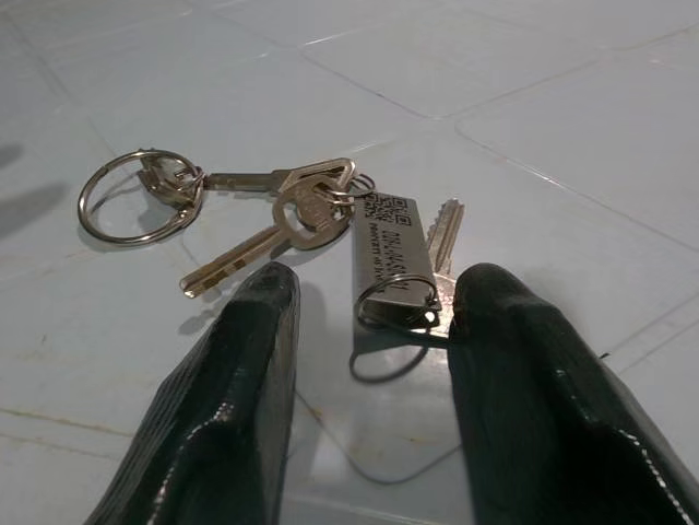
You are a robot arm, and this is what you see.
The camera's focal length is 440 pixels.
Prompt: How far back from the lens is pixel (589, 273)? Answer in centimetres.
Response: about 11.9 centimetres

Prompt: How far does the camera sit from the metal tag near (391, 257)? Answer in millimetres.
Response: about 109 millimetres

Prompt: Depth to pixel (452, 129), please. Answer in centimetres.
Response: about 17.5 centimetres

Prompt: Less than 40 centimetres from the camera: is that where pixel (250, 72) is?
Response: yes

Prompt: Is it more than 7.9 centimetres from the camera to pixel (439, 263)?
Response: yes

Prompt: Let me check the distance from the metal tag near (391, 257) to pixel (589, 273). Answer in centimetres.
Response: about 5.5 centimetres

